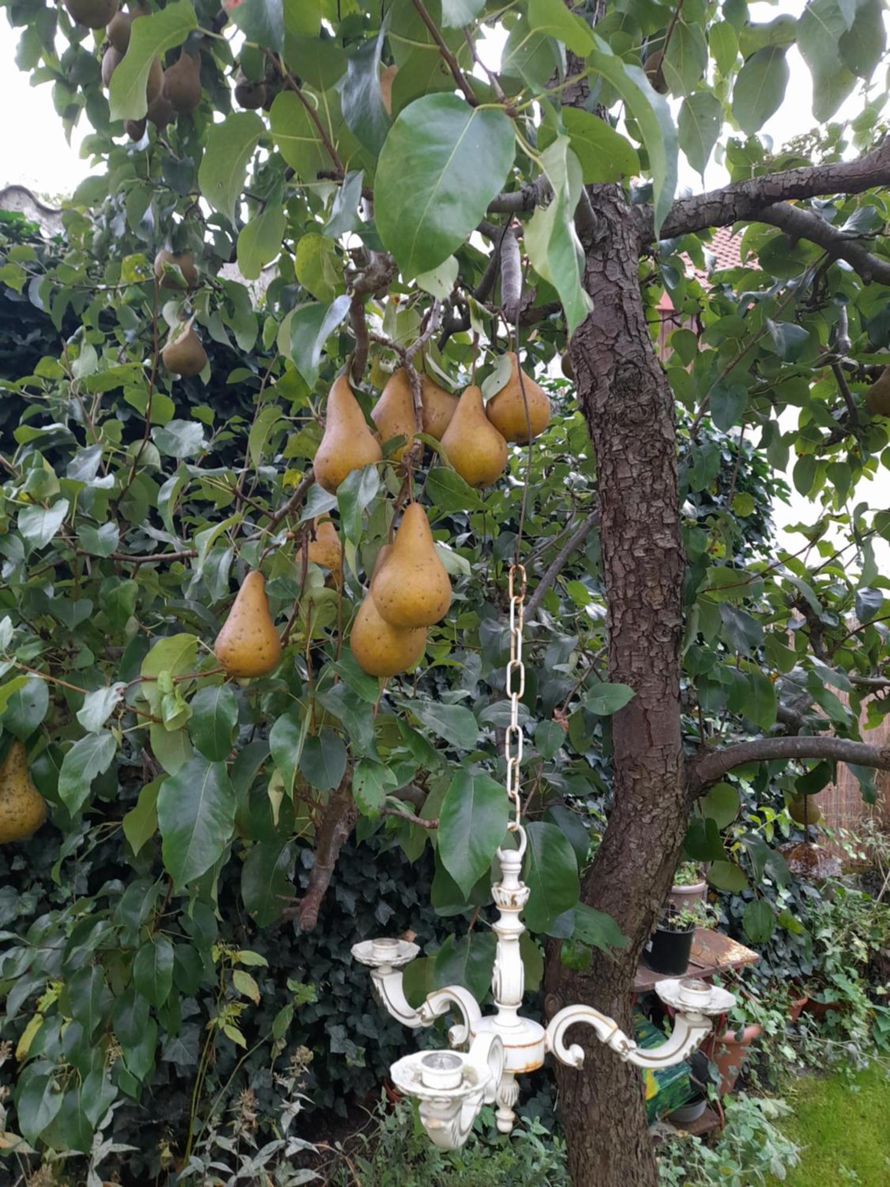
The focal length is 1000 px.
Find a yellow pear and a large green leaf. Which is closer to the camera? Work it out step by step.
Yellow pear: at (412, 575), depth ~ 89.8 cm
Large green leaf: at (559, 234), depth ~ 59.6 cm
Compare the depths: 59.6 < 89.8
Closer to the camera: large green leaf
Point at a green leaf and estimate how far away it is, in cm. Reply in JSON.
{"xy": [647, 121], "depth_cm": 62.6}
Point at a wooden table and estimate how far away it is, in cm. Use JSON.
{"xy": [702, 959], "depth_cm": 294.0}
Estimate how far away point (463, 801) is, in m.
0.927
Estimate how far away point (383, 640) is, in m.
0.942
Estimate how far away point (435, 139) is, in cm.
62.1
